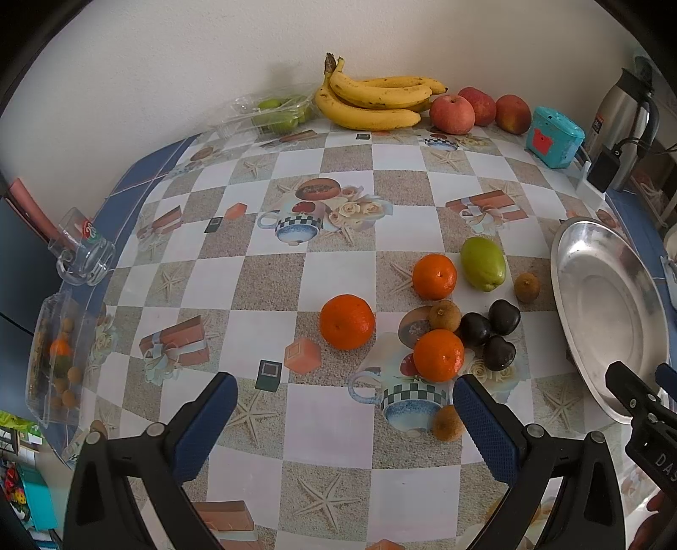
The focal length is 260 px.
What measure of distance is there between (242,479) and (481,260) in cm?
26.1

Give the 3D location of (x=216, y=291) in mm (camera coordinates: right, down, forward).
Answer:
(-127, -7, 240)

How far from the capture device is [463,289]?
21.3 cm

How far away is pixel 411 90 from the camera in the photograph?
0.291 m

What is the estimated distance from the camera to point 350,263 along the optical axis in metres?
0.237

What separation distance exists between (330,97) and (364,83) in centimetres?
6.4

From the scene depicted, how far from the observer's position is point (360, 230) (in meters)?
0.253

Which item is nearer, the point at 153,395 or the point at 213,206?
the point at 153,395

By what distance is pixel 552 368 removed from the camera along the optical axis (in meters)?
0.168

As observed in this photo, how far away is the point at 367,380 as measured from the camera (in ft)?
0.616

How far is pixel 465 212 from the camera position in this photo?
0.821 ft

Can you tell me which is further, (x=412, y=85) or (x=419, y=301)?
(x=412, y=85)

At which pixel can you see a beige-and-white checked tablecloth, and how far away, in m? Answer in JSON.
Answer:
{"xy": [339, 271], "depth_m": 0.235}

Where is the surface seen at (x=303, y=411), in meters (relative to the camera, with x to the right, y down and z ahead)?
(-0.030, 0.086, 0.182)

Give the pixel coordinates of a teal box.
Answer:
[554,136]

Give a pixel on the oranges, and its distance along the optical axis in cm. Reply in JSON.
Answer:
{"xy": [347, 322], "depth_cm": 17.7}

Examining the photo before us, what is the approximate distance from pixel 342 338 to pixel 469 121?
36.9cm

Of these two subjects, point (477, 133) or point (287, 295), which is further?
point (477, 133)

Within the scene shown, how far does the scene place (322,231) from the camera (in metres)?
0.259

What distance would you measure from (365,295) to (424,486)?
0.162 m
